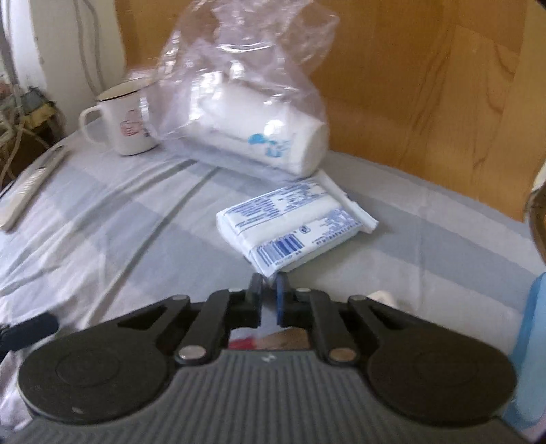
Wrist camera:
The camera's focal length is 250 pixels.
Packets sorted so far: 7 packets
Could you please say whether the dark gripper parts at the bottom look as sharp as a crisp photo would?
No, the dark gripper parts look rather soft and blurry.
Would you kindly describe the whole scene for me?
A grey tabletop stands against a wooden panel, with a white mug, a clear plastic bag around a white roll-shaped item, and a white and blue packet with a barcode on it. Dark gripper parts fill the bottom of the view, and a few other items are partly visible at the sides.
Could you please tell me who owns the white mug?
I'm afraid the photo can't show who owns the mug.
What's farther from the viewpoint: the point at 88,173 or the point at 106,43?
the point at 106,43
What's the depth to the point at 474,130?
0.254 metres
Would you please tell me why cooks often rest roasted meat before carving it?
Resting helps the meat hold on to more of its juices when it is sliced.
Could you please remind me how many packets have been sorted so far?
7 packets
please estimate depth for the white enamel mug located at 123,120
0.290 metres
